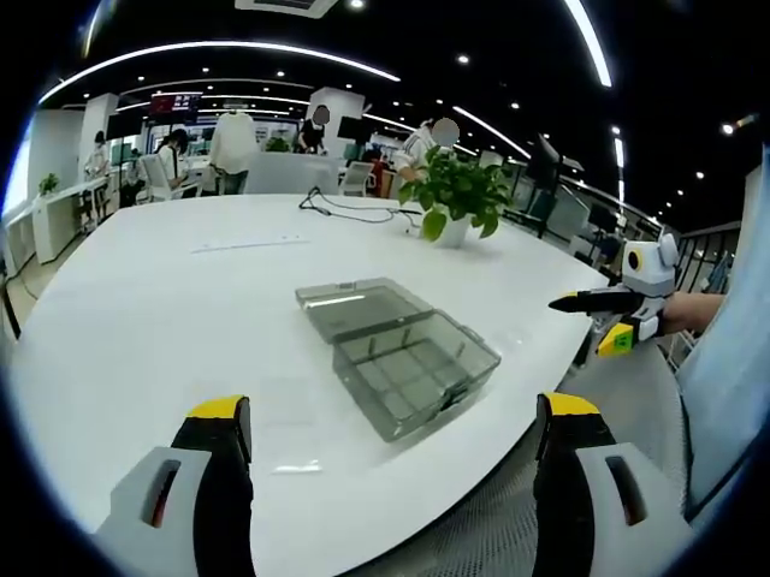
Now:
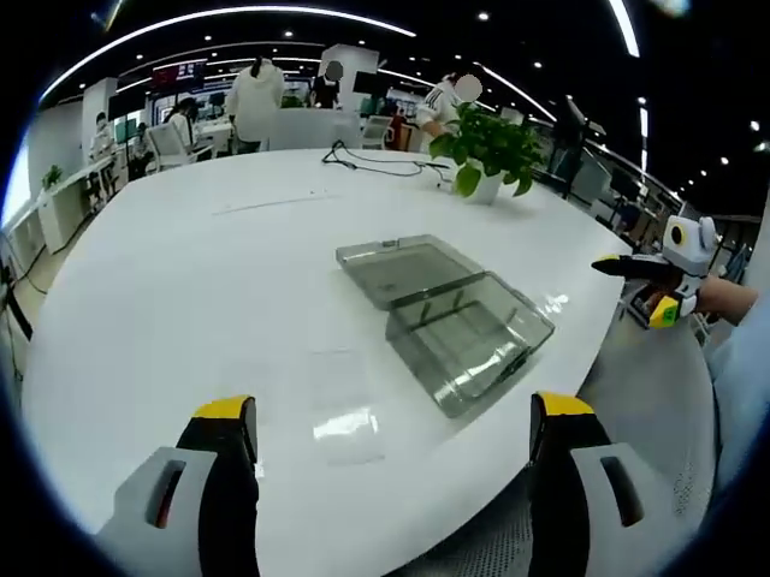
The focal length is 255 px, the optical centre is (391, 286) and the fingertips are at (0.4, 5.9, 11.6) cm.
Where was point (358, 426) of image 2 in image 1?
[302, 445]
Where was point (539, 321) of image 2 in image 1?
[487, 354]
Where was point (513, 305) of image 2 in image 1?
[461, 341]
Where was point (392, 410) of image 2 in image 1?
[334, 433]
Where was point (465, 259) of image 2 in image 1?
[416, 299]
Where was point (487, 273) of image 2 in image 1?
[435, 311]
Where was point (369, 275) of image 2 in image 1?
[323, 313]
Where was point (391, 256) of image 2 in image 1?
[347, 297]
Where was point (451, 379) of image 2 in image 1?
[390, 407]
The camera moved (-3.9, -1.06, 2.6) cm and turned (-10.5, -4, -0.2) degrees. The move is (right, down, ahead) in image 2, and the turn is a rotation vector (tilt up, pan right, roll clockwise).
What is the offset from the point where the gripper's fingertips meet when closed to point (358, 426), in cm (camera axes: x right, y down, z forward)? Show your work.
Same point in image 1: (302, 445)
Lens distortion: too large to triangulate
Depth ≈ 17.9 cm
Right of the camera ≈ -2.6 cm
Down from the camera ≈ 11.1 cm
Offset = (right, down, depth) − fingertips = (-2.6, 11.1, 17.9) − (0.4, 5.9, 11.6) = (-3.0, 5.2, 6.3) cm
Between the fingers? no
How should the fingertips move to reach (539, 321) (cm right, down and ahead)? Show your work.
Same point in image 1: (487, 354)
Lens distortion: too large to triangulate
Depth ≈ 25.7 cm
Right of the camera ≈ 17.1 cm
Down from the camera ≈ 4.0 cm
Offset = (right, down, depth) − fingertips = (17.1, 4.0, 25.7) − (0.4, 5.9, 11.6) = (16.7, -1.9, 14.1) cm
Between the fingers? no
